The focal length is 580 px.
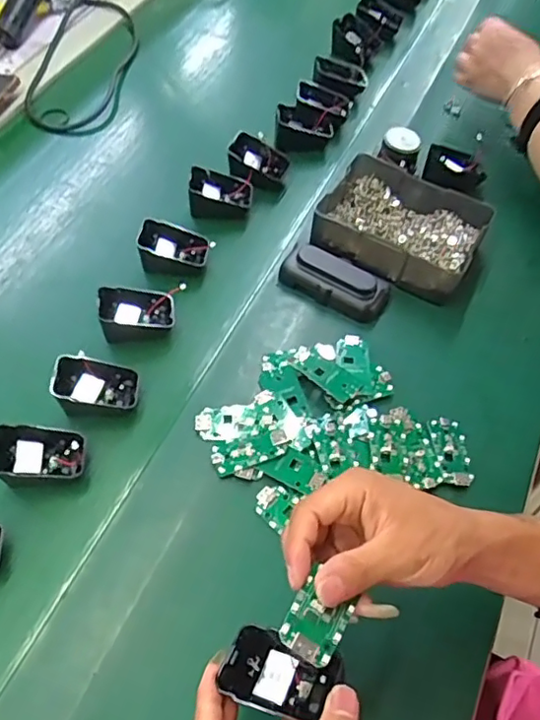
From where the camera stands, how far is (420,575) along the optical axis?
0.320 m

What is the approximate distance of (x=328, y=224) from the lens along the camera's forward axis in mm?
599

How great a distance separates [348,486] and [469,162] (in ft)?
1.711

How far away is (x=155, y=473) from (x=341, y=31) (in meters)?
0.705

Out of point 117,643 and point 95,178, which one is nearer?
point 117,643

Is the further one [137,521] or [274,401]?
[274,401]

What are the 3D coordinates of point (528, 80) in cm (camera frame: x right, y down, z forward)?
(28.0, -29.6, 68.6)

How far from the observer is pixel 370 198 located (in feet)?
2.213

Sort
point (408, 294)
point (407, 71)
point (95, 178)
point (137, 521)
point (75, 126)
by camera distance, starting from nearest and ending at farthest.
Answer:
point (137, 521), point (408, 294), point (95, 178), point (75, 126), point (407, 71)

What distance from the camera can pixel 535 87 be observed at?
27.09 inches

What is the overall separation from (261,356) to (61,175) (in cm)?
35.1

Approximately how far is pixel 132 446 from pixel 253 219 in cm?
30.8

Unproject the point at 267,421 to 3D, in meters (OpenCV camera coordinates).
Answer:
(-0.002, 0.055, 0.494)

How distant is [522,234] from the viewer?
64.8cm

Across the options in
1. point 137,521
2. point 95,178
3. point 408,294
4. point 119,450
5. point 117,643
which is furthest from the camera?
point 95,178

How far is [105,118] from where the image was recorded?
2.579 feet

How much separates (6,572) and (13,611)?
0.111 ft

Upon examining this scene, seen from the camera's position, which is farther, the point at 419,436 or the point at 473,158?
the point at 473,158

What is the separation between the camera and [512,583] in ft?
1.185

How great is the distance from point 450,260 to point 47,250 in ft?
1.376

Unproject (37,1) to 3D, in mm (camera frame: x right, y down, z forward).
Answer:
(-335, -505, 910)

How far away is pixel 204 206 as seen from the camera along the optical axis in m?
0.655

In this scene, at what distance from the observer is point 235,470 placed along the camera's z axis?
468mm
